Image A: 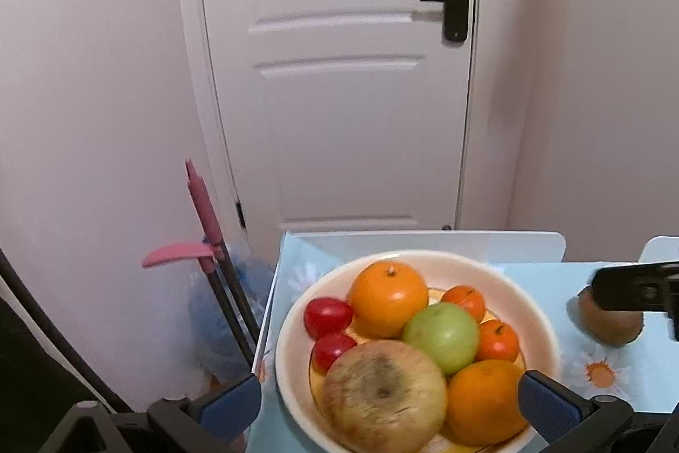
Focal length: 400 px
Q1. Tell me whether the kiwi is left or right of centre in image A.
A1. right

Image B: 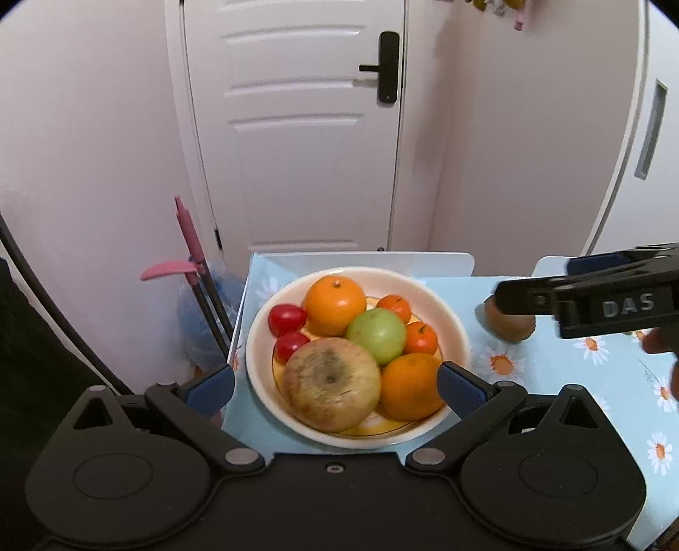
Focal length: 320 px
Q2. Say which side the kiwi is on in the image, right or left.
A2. right

